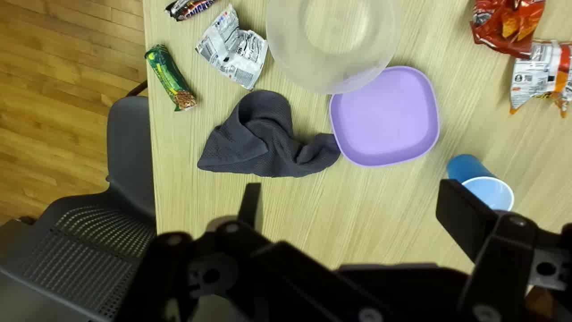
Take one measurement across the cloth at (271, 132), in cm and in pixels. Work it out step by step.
Real size ≈ 17.6 cm
Edge pixels: (267, 176), (275, 92)
Size in pixels = sqrt((275 - 267)^2 + (176 - 92)^2) = 84 px
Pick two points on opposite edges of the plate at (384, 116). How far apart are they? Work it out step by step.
Real size ≈ 18.6 cm
Edge pixels: (335, 135), (436, 101)
Size in pixels = sqrt((436 - 335)^2 + (135 - 101)^2) = 107 px
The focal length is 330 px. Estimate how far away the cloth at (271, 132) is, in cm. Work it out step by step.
Depth = focal length * real size / size in pixels = 330 * 17.6 / 84 = 69.1 cm
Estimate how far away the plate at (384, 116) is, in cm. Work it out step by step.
Depth = focal length * real size / size in pixels = 330 * 18.6 / 107 = 57.4 cm
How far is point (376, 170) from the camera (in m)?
0.677
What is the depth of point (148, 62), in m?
0.670
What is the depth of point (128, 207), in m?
1.271
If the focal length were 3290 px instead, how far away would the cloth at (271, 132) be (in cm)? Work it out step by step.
Depth = focal length * real size / size in pixels = 3290 * 17.6 / 84 = 689.3 cm
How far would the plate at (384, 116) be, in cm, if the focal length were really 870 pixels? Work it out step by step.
Depth = focal length * real size / size in pixels = 870 * 18.6 / 107 = 151.2 cm
